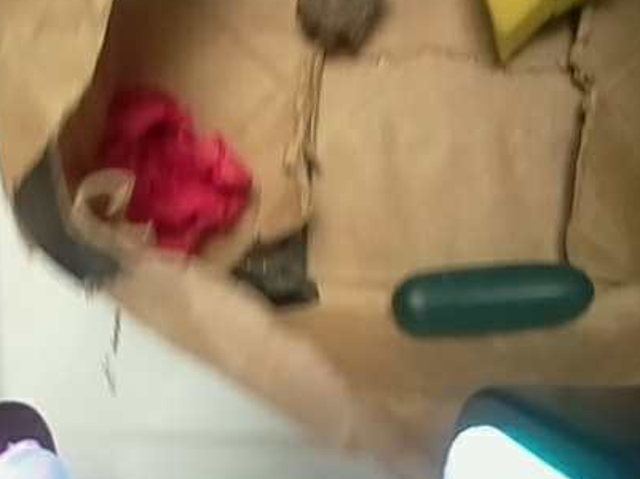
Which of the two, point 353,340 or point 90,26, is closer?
point 90,26

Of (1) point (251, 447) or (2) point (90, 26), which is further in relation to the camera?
(1) point (251, 447)

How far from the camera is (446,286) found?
0.662ft

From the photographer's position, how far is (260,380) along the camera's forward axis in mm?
101

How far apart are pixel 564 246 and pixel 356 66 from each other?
0.357ft

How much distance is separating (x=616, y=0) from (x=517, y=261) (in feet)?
0.363

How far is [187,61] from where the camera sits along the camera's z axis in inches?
8.36

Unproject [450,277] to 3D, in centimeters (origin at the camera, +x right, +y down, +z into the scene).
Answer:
(4.9, 1.4, 20.5)

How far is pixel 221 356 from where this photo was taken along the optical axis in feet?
0.331

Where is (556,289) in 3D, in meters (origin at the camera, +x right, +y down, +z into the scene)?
(0.086, 0.018, 0.202)

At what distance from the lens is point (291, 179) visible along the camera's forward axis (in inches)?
8.05

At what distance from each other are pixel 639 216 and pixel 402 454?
0.169m

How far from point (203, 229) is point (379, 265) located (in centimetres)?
7.2

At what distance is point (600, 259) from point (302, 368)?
0.165 m

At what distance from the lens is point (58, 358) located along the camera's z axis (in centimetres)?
21.8

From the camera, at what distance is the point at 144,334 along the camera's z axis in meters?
0.219

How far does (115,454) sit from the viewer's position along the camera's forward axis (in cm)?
21.9

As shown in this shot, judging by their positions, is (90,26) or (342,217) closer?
(90,26)

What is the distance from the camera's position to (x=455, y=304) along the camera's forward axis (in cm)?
20.1

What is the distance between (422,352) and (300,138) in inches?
3.60

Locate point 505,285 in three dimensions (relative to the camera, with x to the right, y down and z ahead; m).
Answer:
(0.068, 0.017, 0.202)
